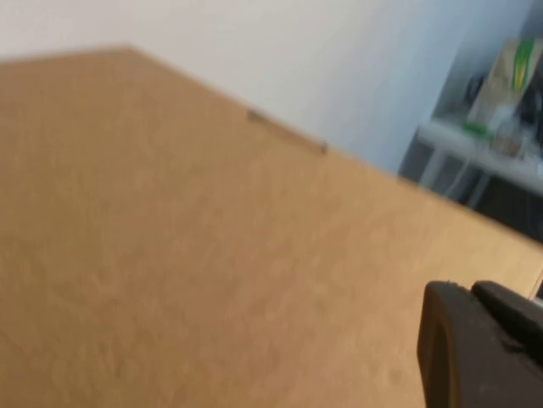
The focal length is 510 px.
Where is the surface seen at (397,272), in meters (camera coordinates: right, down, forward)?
(0.088, 0.045, 0.364)

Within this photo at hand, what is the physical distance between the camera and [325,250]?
367 mm

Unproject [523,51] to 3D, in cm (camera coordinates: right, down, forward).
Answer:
(66.4, -41.9, 138.4)

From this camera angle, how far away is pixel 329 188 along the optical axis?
44.2 centimetres

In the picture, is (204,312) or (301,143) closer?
(204,312)

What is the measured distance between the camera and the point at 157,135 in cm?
45.3

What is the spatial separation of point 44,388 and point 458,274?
28.1cm

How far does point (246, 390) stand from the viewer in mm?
256

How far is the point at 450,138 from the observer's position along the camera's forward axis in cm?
149.8

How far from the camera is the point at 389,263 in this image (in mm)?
371

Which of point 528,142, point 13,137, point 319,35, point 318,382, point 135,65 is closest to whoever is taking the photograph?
point 318,382

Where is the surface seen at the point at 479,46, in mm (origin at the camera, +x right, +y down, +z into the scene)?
(606, -478, 1529)

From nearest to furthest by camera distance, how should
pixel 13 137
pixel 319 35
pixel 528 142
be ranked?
pixel 13 137
pixel 319 35
pixel 528 142

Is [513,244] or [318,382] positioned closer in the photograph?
[318,382]

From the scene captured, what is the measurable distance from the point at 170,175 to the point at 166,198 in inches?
1.27

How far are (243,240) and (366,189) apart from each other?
0.15m

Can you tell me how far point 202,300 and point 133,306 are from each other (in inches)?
1.51

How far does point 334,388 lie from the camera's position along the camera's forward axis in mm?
269

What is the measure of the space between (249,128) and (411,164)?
1208 mm

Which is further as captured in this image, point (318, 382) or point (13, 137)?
point (13, 137)

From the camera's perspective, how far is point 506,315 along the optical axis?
0.312 ft

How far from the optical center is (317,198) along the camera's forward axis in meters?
0.42

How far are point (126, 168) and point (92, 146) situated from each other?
1.62 inches
